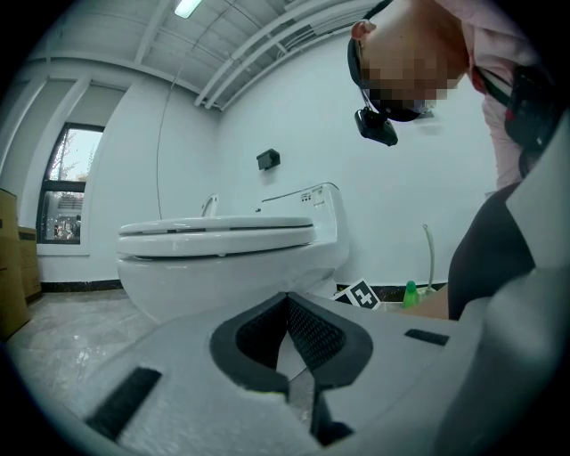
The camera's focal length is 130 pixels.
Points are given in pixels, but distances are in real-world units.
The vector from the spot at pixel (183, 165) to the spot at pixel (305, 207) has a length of 1773 mm.
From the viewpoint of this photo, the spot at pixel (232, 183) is 1460 mm away.
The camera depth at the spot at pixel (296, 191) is 598 mm.
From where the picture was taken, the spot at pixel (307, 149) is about 914 mm away.
